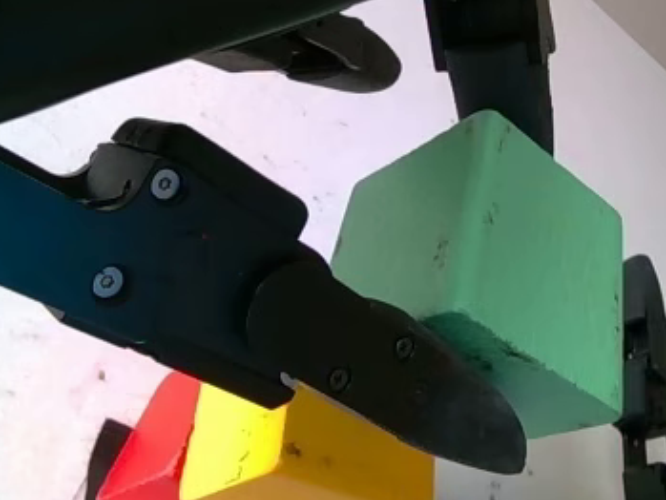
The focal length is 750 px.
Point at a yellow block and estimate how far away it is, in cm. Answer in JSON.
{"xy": [304, 468], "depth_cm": 15.7}
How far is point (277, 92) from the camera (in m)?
0.330
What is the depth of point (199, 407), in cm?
19.9
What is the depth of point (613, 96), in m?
0.544
